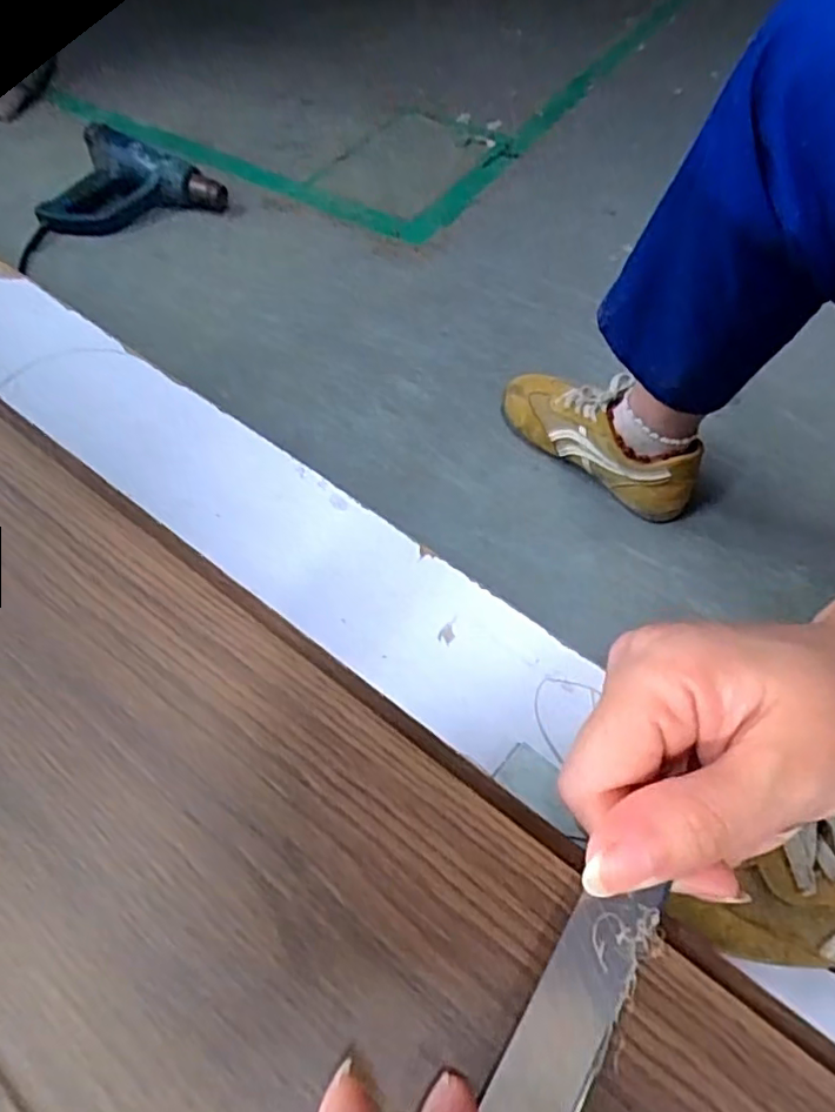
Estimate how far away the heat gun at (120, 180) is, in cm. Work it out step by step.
Endpoints: (35, 207), (227, 207)
Actual span ≈ 29.3 cm
Apparent span = 227 − 35 = 192 px
Focal length ≈ 690 px
Distance from the camera = focal length × actual span / apparent span = 690 × 29.3 / 192 = 105.3 cm
